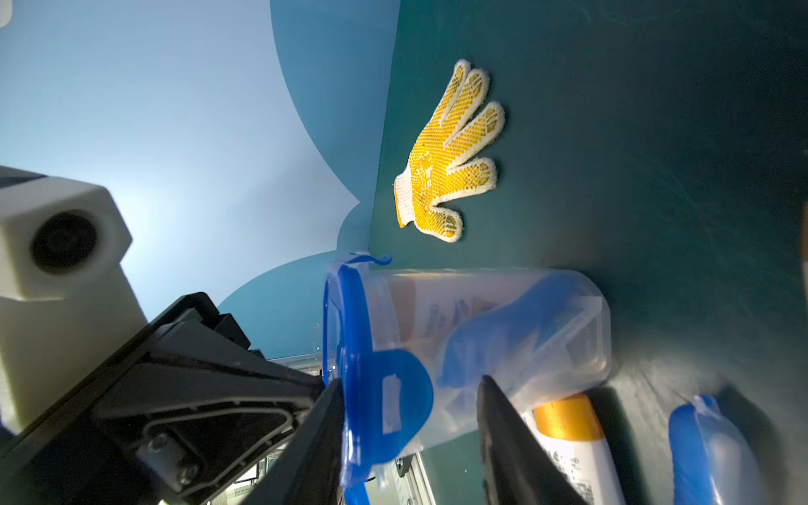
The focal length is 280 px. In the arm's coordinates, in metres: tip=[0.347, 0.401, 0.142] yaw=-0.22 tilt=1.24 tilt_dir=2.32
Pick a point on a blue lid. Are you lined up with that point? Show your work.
Blue lid: pixel (385, 377)
Spot straight below the gripper: (418, 396)
Offset right in the picture: about -0.003 m
Offset up in the picture: about 0.007 m
Picture right, in the arm's axes = (cos(yaw), sin(yaw)) = (cos(-0.22), sin(-0.22)) = (0.976, -0.218)
Picture up, in the arm's axes = (-sin(yaw), cos(yaw)) = (0.218, 0.976)
Move = offset right * picture right + offset up * picture up = -0.003 * (0.976, -0.218) + 0.007 * (0.218, 0.976) = (-0.001, 0.007) m
Goal = tip + move = (0.347, 0.401) + (-0.001, 0.007) = (0.346, 0.408) m
Length of the move = sqrt((-0.001)^2 + 0.007^2) = 0.007 m
Lined up (within 0.02 m)? 0.007 < 0.02, so yes
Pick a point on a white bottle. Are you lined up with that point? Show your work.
White bottle: pixel (562, 423)
Spot straight below the gripper: (418, 396)
Offset right in the picture: about -0.026 m (as if seen from straight overhead; perspective puts the point's pixel right of the landing spot)
Offset up in the picture: about -0.038 m
Picture right, in the arm's axes = (cos(yaw), sin(yaw)) = (cos(-0.22), sin(-0.22)) = (0.976, -0.218)
Picture up, in the arm's axes = (-sin(yaw), cos(yaw)) = (0.218, 0.976)
Move = offset right * picture right + offset up * picture up = -0.026 * (0.976, -0.218) + (-0.038) * (0.218, 0.976) = (-0.034, -0.031) m
Goal = tip + move = (0.347, 0.401) + (-0.034, -0.031) = (0.313, 0.370) m
Length of the move = sqrt((-0.034)^2 + (-0.031)^2) = 0.046 m
Lined up (within 0.02 m)? 0.046 >= 0.02, so no
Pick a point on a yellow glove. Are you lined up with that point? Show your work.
Yellow glove: pixel (439, 177)
Spot straight below the gripper: (418, 396)
Offset right in the picture: about -0.189 m (as if seen from straight overhead; perspective puts the point's pixel right of the landing spot)
Offset up in the picture: about 0.138 m
Picture right, in the arm's axes = (cos(yaw), sin(yaw)) = (cos(-0.22), sin(-0.22)) = (0.976, -0.218)
Picture up, in the arm's axes = (-sin(yaw), cos(yaw)) = (0.218, 0.976)
Move = offset right * picture right + offset up * picture up = -0.189 * (0.976, -0.218) + 0.138 * (0.218, 0.976) = (-0.154, 0.176) m
Goal = tip + move = (0.347, 0.401) + (-0.154, 0.176) = (0.193, 0.577) m
Length of the move = sqrt((-0.154)^2 + 0.176^2) = 0.234 m
Lined up (within 0.02 m)? 0.234 >= 0.02, so no
